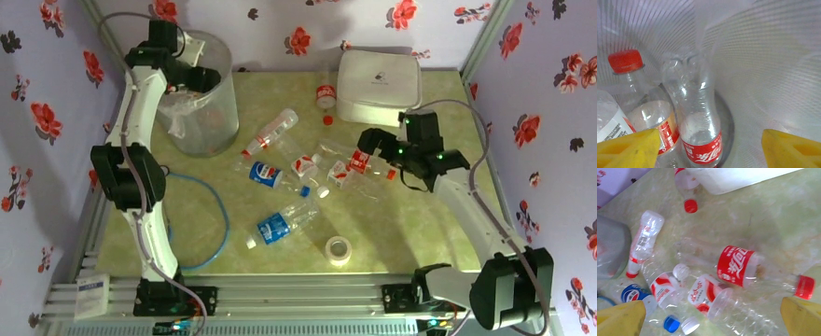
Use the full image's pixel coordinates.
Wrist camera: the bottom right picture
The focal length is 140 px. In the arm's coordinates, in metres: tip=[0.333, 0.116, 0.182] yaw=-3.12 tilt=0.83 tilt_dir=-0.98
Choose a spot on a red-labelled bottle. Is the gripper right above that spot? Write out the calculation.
Red-labelled bottle: at (737, 265)
Where the gripper would land: (762, 291)
Offset right in the picture ~ -0.019 m
Offset up in the picture ~ 0.039 m
Picture right, in the arm's axes = (cos(yaw), sin(yaw)) = (cos(-3.12), sin(-3.12)) = (-1.000, -0.022)
Picture up, in the arm's axes = (-sin(yaw), cos(yaw)) = (0.022, -1.000)
Move = offset right * picture right + offset up * picture up = -0.019 * (-1.000, -0.022) + 0.039 * (0.022, -1.000) = (0.020, -0.039) m
Target = tip + move = (0.333, 0.116) + (0.020, -0.039) = (0.353, 0.077) m
Distance to move = sqrt(0.020**2 + (-0.039)**2) = 0.044 m
Lined up (within 0.02 m)? 0.044 >= 0.02, so no
